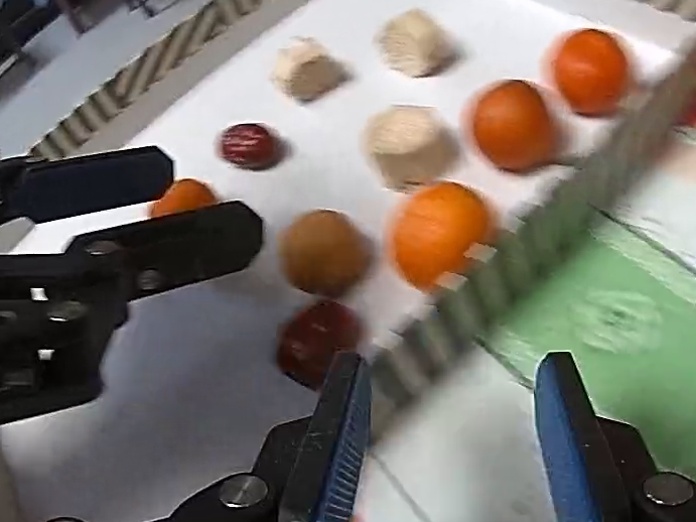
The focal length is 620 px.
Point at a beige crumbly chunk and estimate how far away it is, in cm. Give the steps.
Position in the image: (412, 147)
Edges: (374, 164), (446, 128)
Apparent span = sqrt((446 - 374)**2 + (164 - 128)**2) = 80 px
True span ~ 2.8 cm
Depth = focal length * true span / apparent span = 620 * 2.8 / 80 = 21.7 cm
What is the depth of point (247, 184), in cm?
25.1
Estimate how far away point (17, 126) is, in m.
2.460
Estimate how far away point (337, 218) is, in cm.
20.1
